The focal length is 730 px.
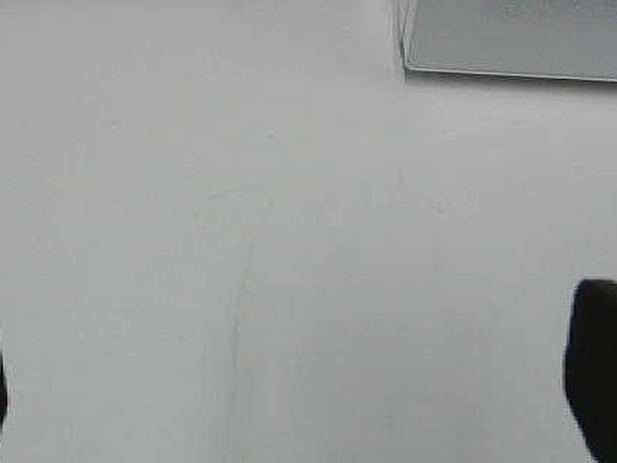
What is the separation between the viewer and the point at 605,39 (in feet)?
1.603

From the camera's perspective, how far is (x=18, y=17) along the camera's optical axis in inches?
22.46

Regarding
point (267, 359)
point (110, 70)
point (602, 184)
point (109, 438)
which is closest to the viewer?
point (109, 438)

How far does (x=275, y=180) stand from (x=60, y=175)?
14.0 centimetres

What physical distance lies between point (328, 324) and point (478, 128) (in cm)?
18.8

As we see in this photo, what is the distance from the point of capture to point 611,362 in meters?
0.111

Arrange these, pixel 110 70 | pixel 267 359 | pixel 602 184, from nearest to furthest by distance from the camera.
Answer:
1. pixel 267 359
2. pixel 602 184
3. pixel 110 70

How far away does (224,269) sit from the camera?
1.416 ft

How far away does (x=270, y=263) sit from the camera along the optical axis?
1.426ft

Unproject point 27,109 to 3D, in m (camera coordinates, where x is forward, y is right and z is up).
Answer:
(0.508, -0.198, 0.086)

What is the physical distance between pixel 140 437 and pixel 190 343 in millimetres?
55

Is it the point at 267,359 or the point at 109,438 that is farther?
the point at 267,359

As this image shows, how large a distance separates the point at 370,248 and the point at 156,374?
0.144 meters

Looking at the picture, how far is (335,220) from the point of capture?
1.494 feet

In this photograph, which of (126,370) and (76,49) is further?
(76,49)

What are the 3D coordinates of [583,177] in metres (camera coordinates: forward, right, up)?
(0.482, 0.178, 0.036)

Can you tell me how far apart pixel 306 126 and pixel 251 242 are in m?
0.105

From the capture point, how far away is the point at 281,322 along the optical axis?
411 mm

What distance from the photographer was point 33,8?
1.894 feet

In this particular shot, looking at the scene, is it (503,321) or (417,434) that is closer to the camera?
(417,434)

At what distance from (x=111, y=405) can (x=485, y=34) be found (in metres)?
0.330

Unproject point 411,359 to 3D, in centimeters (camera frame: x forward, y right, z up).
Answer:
(40.1, 5.5, -6.8)

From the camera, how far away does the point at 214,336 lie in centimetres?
40.5
